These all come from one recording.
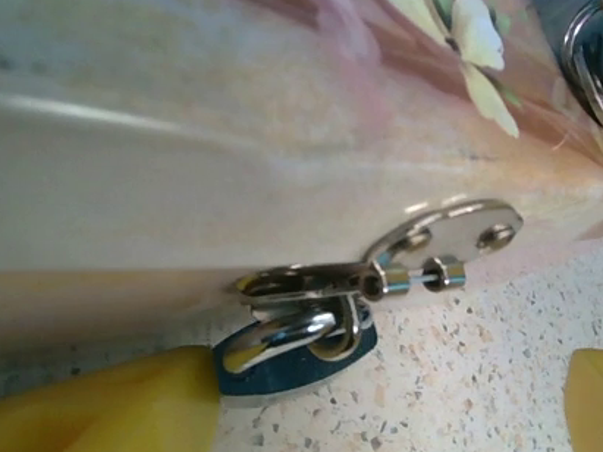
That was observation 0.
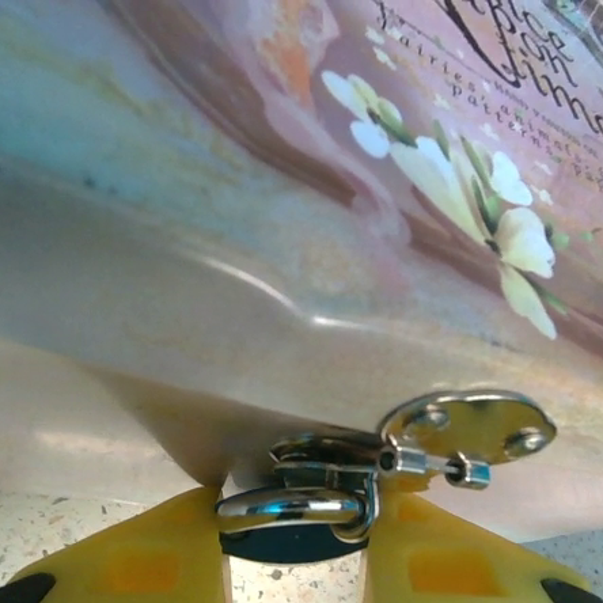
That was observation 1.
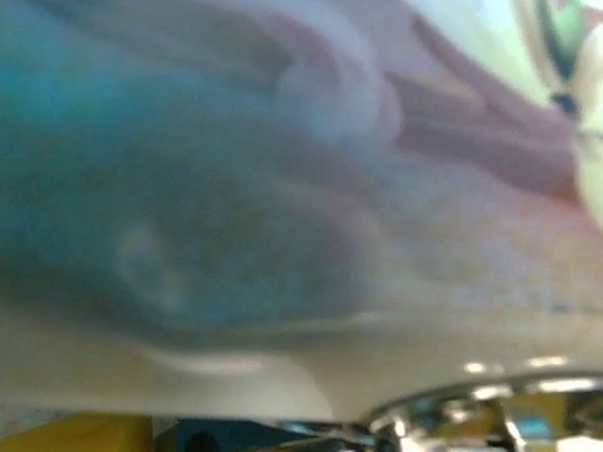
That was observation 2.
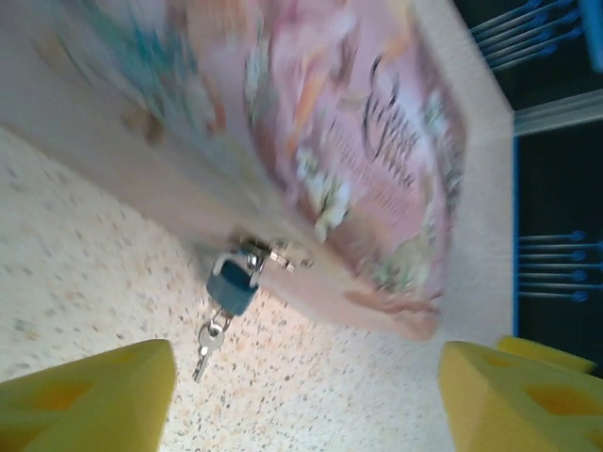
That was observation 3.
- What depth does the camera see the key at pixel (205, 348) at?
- approximately 20.1 cm
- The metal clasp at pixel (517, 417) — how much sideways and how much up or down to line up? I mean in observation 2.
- right 2.9 cm / up 2.6 cm
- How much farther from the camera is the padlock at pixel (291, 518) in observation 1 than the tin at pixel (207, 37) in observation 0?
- 3.7 cm
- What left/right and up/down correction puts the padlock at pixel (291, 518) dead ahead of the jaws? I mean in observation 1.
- left 0.0 cm / up 1.8 cm
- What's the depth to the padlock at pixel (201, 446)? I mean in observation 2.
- approximately 8.7 cm
